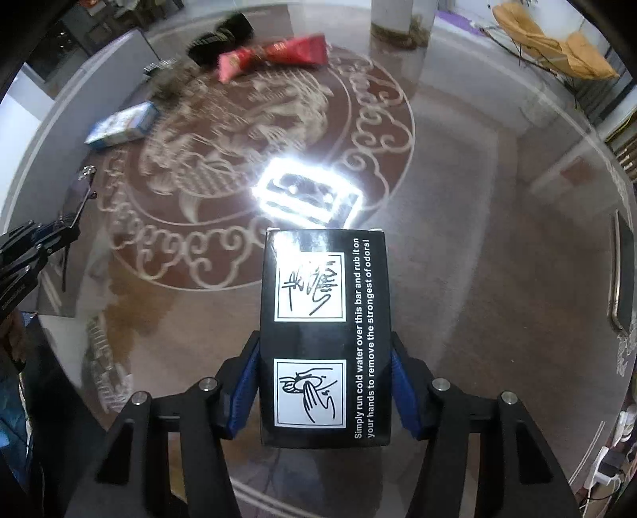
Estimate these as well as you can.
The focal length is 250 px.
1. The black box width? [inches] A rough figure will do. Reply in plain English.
The estimated width of the black box is 2 in.
